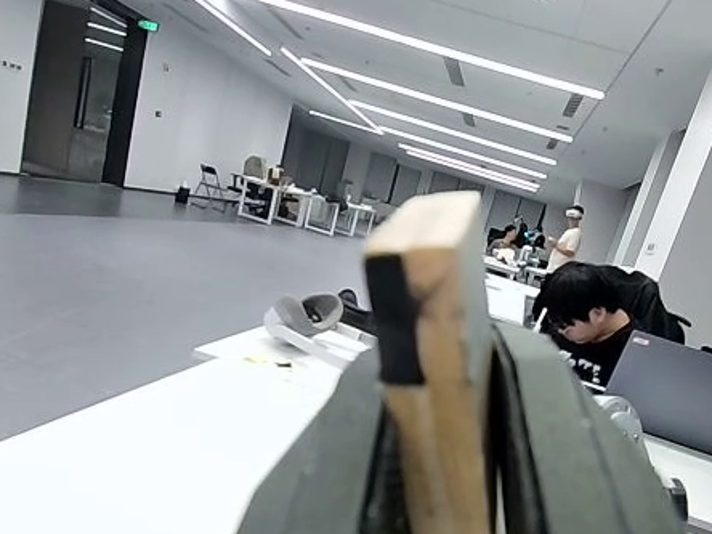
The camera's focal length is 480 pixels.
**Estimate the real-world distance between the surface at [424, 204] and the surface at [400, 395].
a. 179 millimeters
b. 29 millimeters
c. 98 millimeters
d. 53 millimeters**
b. 29 millimeters

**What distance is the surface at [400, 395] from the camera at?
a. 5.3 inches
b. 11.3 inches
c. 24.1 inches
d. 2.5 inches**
d. 2.5 inches

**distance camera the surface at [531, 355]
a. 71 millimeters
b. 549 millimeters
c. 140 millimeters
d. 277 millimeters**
a. 71 millimeters

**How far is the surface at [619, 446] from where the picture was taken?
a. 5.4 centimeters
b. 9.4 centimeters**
a. 5.4 centimeters

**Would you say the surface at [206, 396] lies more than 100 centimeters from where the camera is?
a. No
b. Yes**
a. No

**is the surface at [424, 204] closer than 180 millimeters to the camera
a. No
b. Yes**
b. Yes

